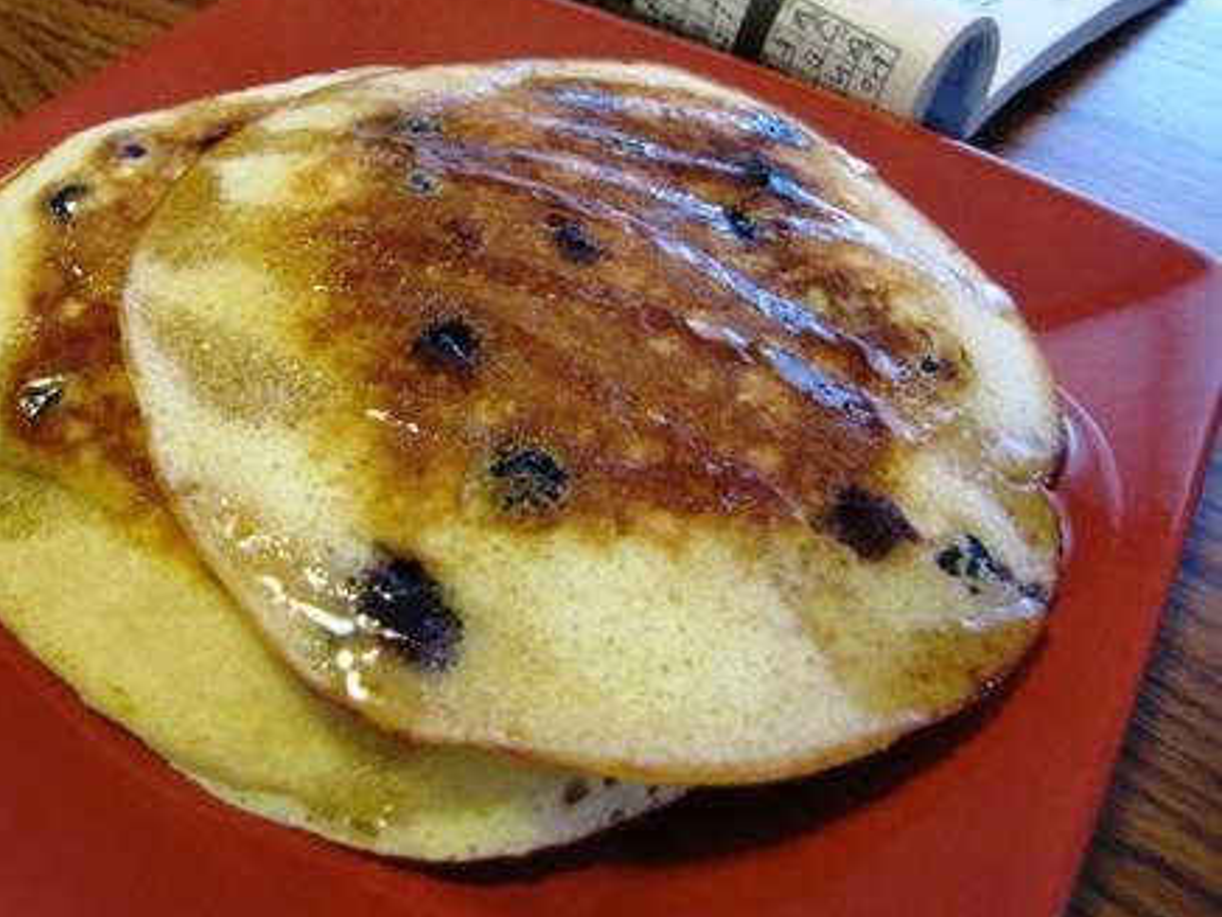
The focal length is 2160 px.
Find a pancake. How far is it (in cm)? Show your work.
Pixel: (595, 424)
Opposite edges: (133, 273), (1049, 567)
Size in the image = √((1049 − 133)² + (567 − 273)²) = 962 px
Physical size ≈ 14.0 cm
Distance from the camera = focal length × physical size ÷ size in the image = 2160 × 14.0 ÷ 962 = 31.4 cm
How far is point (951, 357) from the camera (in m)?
0.335
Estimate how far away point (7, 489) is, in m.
0.323
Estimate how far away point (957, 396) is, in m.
0.331
